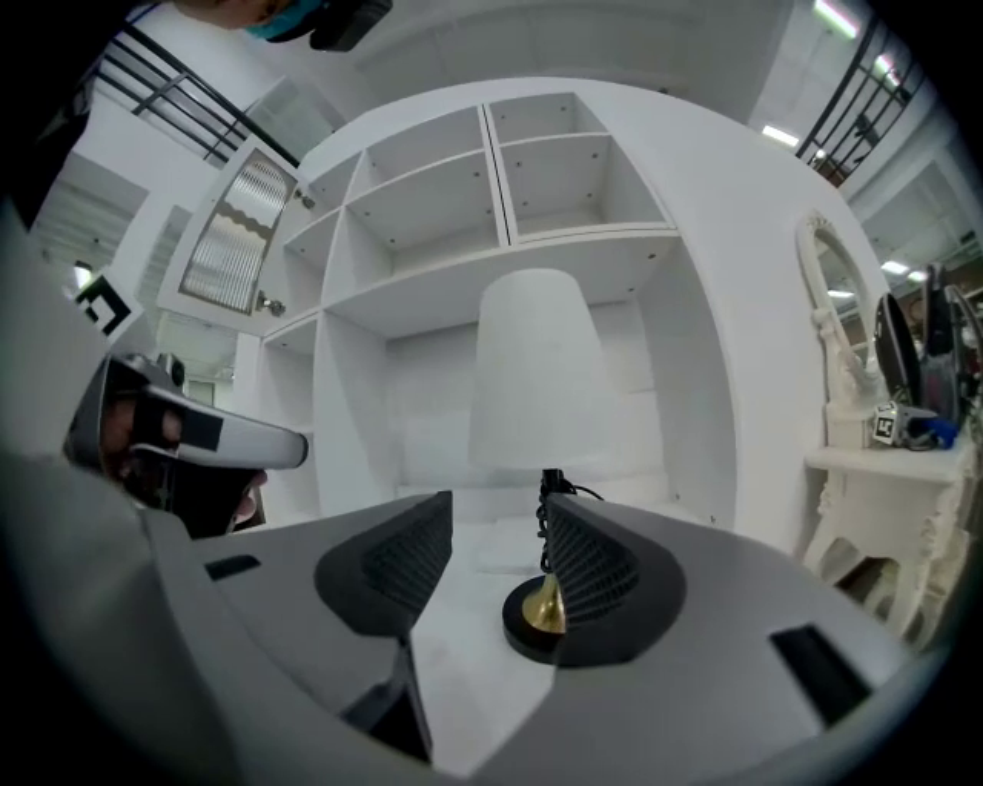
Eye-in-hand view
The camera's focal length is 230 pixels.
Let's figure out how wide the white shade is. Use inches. 4.7 in
